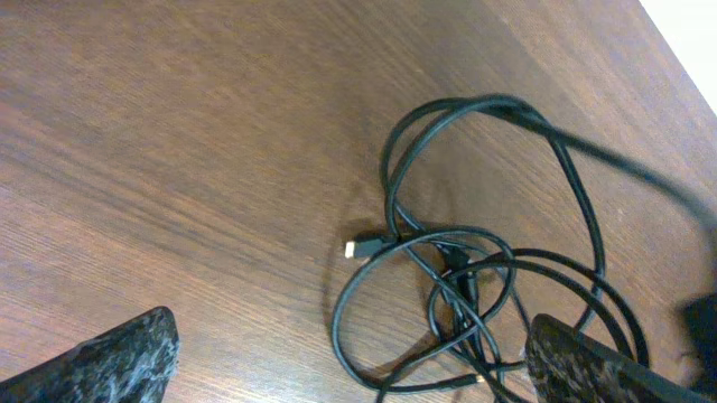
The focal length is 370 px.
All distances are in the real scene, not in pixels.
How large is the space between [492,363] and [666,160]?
1.039 feet

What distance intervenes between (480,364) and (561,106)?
24.0 centimetres

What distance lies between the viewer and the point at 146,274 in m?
0.20

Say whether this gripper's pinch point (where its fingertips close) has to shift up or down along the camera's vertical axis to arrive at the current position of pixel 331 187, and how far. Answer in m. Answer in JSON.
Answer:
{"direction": "up", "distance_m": 0.044}

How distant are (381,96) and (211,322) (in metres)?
0.18

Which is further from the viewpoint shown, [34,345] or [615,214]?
[615,214]

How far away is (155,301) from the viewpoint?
203mm

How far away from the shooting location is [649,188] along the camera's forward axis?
0.40m

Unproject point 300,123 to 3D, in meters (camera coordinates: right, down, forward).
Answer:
(-0.037, -0.050, 0.232)

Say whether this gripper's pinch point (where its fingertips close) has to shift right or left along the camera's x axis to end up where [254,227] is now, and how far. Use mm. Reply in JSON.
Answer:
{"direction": "left", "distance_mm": 63}

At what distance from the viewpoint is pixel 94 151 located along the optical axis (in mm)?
187

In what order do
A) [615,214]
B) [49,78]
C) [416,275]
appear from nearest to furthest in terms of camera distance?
[49,78]
[416,275]
[615,214]

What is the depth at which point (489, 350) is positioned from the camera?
1.016 ft

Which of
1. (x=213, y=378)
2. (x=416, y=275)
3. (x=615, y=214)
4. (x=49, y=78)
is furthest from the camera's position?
(x=615, y=214)

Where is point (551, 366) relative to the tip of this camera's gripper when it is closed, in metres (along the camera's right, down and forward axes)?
(0.047, 0.005, -0.010)

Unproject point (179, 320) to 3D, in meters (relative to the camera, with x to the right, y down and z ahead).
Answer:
(-0.104, 0.068, 0.209)

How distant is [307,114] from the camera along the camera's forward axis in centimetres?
23.3

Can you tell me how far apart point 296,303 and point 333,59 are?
162mm

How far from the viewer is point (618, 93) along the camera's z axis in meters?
0.37

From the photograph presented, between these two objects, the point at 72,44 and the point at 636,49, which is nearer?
the point at 72,44

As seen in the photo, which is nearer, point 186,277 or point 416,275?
point 186,277

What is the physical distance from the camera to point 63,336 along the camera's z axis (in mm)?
186

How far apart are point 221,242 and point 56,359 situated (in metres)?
0.15

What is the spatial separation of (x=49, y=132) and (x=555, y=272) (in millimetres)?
366

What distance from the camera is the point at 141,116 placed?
19.5 centimetres

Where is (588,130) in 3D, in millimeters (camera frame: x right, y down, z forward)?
(222, -70, 350)

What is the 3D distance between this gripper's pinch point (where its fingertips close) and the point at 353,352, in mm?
177
